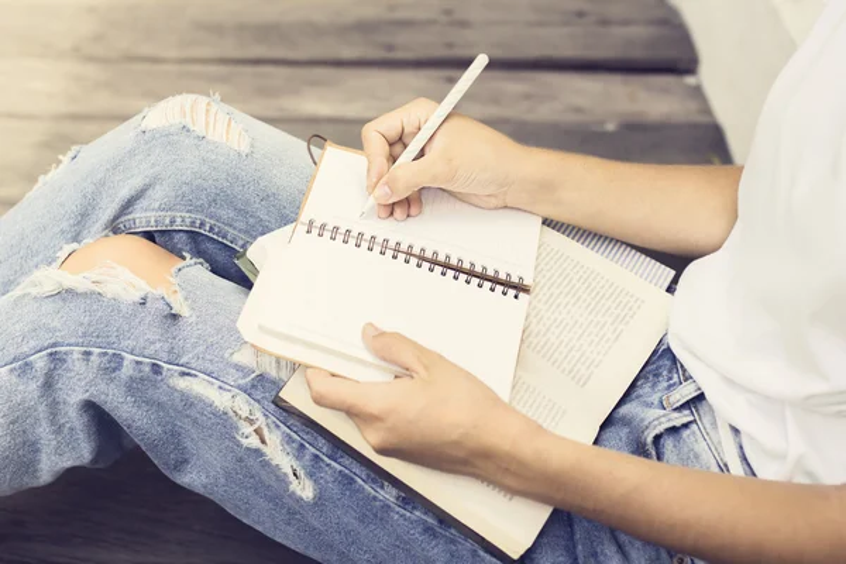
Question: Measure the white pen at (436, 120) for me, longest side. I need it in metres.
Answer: approximately 0.135 metres

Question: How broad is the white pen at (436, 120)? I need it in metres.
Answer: approximately 0.007 metres

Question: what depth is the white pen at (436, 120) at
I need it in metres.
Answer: approximately 0.697 metres

